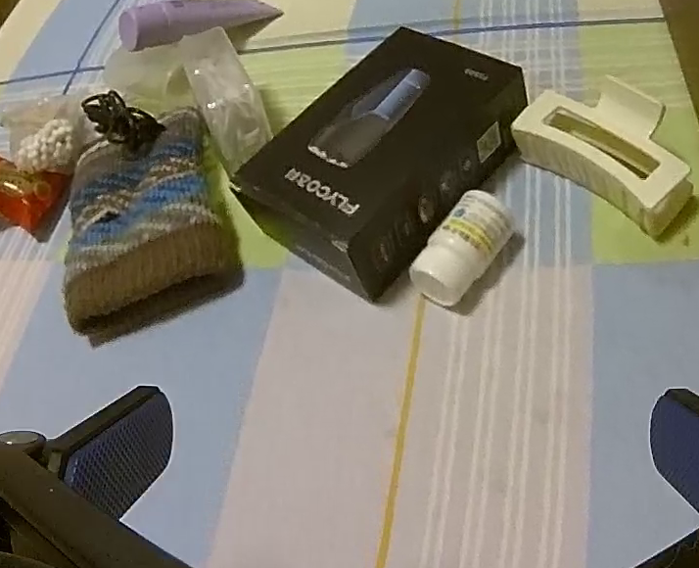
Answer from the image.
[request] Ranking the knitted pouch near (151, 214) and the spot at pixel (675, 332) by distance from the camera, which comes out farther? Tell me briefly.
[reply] The knitted pouch near (151, 214) sits farther back.
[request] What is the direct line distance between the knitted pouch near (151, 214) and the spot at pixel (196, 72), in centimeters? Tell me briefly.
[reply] Looks like 8.0 cm.
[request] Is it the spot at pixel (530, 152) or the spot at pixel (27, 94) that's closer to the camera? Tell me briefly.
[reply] It looks like the spot at pixel (530, 152) is nearer.
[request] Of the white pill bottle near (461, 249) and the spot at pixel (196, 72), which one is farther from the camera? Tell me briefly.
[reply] That's the spot at pixel (196, 72).
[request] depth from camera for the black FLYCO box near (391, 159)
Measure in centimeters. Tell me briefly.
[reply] The black FLYCO box near (391, 159) sits about 31.3 cm away.
